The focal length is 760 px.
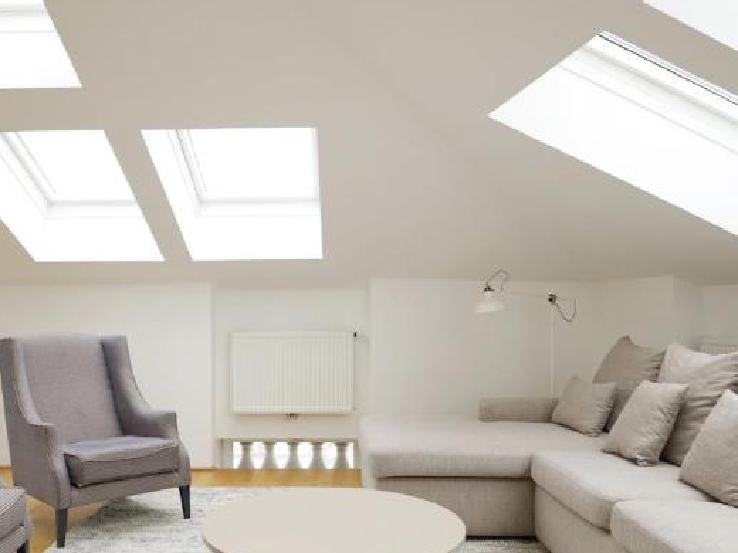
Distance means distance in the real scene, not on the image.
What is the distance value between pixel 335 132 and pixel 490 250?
1.69 meters

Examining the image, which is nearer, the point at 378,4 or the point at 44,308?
the point at 378,4

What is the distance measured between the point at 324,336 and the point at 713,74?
3410mm

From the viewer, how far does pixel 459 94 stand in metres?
3.44

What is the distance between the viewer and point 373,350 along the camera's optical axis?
547cm

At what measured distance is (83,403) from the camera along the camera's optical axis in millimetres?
4187

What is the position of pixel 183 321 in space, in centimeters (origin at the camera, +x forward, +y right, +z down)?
(543, -135, 33)

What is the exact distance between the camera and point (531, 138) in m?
3.69

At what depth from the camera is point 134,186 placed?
431cm

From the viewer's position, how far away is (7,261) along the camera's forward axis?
16.5 feet

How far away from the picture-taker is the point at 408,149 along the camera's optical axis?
4.13 meters

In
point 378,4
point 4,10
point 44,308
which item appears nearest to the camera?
point 378,4

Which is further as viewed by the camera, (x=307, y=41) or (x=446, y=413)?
(x=446, y=413)

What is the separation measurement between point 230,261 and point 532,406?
7.10 ft

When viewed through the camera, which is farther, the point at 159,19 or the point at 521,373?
the point at 521,373

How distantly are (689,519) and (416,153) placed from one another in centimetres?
235

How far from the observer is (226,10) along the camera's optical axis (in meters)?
3.08

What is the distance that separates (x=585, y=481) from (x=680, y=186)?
1.60 metres

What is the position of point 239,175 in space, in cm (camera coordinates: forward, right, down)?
(507, -88, -67)

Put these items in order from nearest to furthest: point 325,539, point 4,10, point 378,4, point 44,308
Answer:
point 325,539 → point 378,4 → point 4,10 → point 44,308

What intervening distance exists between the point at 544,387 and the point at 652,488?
279 cm

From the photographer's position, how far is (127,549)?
348 centimetres

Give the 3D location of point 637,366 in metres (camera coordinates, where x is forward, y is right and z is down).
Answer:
(4.23, 1.43, 0.49)
